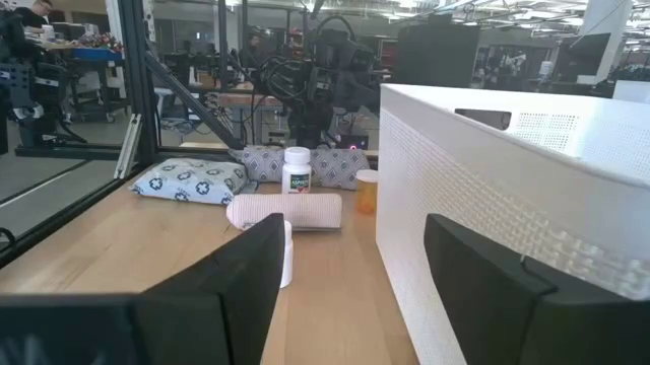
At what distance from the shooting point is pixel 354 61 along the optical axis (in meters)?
0.609

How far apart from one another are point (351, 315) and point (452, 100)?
27.0 centimetres

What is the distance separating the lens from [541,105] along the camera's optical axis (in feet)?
1.332

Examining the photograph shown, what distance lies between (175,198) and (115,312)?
1.845ft

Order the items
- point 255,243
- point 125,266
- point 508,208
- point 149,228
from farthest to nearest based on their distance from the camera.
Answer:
point 149,228 > point 125,266 > point 508,208 > point 255,243

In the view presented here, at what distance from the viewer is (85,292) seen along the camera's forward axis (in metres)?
0.334

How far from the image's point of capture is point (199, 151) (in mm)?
751

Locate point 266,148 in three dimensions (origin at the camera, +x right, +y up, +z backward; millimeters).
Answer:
(-115, 70, -661)

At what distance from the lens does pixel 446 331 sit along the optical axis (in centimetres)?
22.5

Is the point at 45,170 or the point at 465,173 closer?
the point at 465,173

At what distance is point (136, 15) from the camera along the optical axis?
2.072 feet

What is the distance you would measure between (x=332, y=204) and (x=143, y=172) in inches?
17.10

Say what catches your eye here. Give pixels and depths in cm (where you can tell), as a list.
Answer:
- roll (286, 211)
- packet (191, 181): 54.1 cm
- tub (528, 173): 14.1 cm

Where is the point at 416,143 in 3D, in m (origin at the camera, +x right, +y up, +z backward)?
(0.077, 0.034, -0.276)

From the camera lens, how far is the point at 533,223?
136 mm

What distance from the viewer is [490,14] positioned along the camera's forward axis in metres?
3.369

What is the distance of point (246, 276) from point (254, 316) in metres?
0.013

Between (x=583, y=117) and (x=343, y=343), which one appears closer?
(x=343, y=343)
